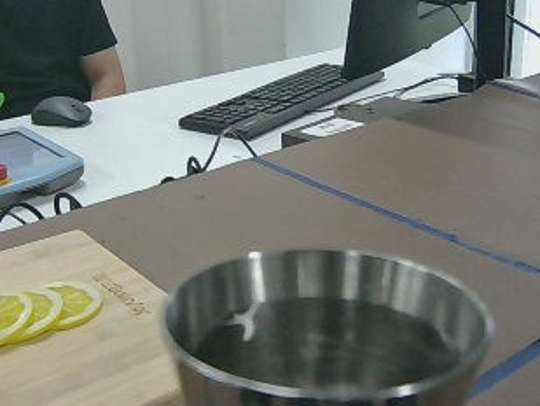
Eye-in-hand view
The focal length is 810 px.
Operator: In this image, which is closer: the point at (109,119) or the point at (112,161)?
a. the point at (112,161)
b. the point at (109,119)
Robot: a
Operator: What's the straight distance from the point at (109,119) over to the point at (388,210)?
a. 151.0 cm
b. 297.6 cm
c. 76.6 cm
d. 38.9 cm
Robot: c
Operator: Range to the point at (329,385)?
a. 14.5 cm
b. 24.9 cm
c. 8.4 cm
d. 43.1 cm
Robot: a
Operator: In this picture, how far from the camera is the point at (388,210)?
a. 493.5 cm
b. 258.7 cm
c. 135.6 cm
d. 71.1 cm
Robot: d
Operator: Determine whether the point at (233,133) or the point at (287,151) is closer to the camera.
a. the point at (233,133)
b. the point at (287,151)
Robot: b
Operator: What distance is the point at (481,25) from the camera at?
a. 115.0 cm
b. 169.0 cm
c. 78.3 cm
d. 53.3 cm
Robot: a
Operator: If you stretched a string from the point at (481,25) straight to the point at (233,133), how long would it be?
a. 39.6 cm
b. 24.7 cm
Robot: a
